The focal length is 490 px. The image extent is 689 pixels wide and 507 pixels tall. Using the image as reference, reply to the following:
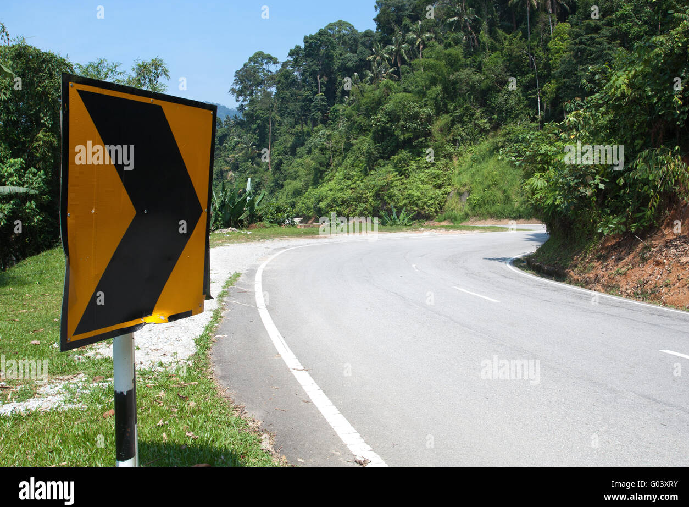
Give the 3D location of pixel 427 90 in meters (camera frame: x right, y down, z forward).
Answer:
(9.48, -18.53, 55.62)

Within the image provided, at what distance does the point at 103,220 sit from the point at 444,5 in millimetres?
76997

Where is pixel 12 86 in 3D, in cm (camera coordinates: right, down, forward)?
(-1339, -674, 1990)

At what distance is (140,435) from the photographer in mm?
3894

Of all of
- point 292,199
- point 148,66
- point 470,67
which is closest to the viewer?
point 148,66

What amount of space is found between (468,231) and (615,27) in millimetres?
20890

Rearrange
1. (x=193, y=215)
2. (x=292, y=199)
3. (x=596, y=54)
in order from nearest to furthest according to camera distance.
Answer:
1. (x=193, y=215)
2. (x=596, y=54)
3. (x=292, y=199)

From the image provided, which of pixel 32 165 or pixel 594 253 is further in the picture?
pixel 32 165

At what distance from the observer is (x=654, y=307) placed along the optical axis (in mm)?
9904

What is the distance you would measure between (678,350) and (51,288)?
1203cm

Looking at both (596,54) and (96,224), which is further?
(596,54)

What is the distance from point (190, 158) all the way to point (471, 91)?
54.5 m

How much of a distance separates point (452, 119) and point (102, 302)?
2125 inches

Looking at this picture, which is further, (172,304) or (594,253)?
(594,253)

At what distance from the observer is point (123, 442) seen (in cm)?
232

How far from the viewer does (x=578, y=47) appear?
39.5 metres

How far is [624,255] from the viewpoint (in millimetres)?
12459

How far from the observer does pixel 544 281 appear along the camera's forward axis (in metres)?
13.2

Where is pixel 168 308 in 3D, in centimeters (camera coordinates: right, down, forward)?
(-89, 28, 251)

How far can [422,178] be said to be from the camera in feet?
160

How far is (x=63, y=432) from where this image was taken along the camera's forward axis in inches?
153

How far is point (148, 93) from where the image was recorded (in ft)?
7.48
